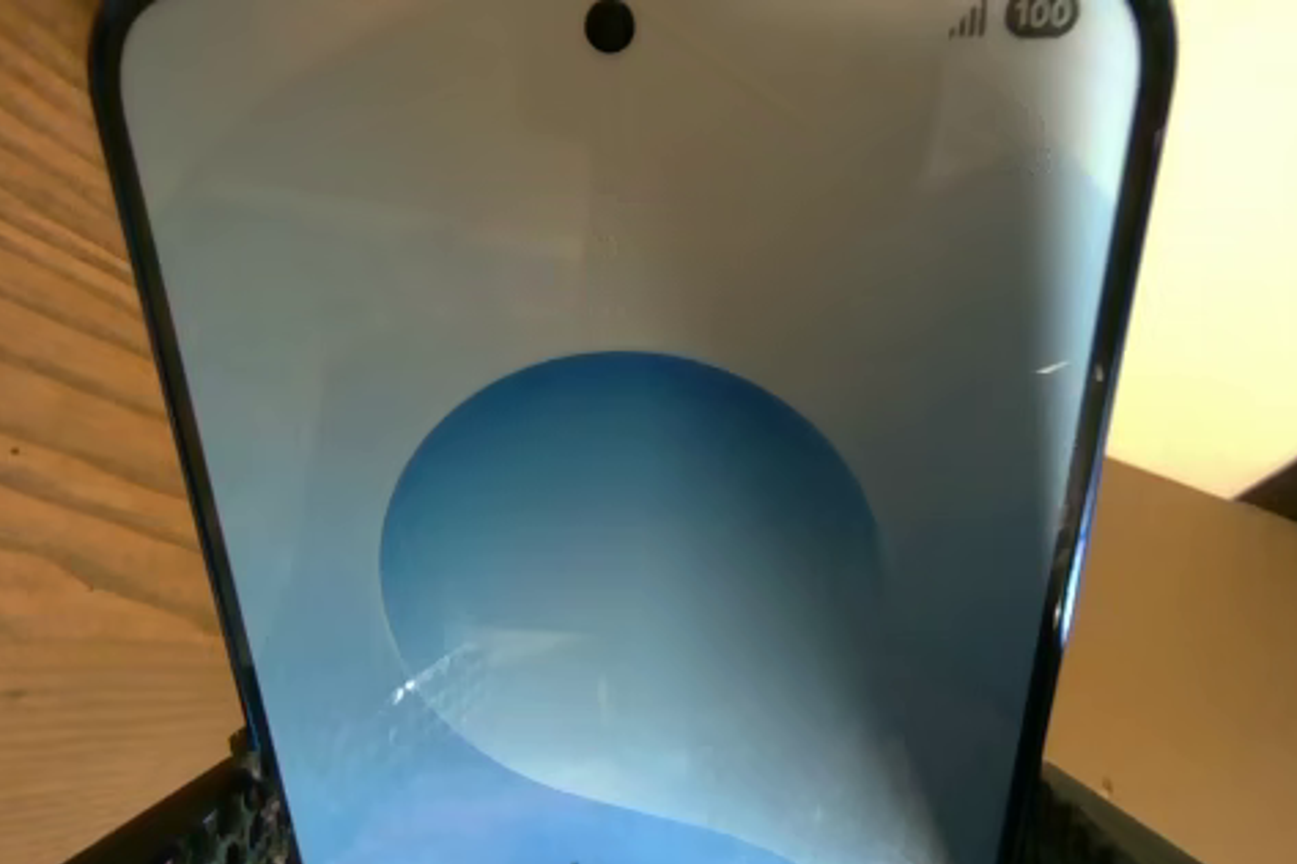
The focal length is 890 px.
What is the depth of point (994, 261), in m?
0.06
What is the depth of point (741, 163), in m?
0.06
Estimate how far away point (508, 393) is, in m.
0.07
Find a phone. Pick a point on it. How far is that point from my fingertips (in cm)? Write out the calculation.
Where the fingertips would meet: pixel (639, 810), depth ≈ 9.5 cm
Phone: pixel (637, 283), depth ≈ 6.8 cm
Ahead = object depth − fingertip depth = 6.8 − 9.5 = -2.7 cm
Right of the fingertips ≈ 0.0 cm
Down from the fingertips ≈ -5.0 cm
Straight-line distance = √(ahead² + right² + down²) = √((-2.7)² + 0.0² + (-5.0)²) = 5.7 cm
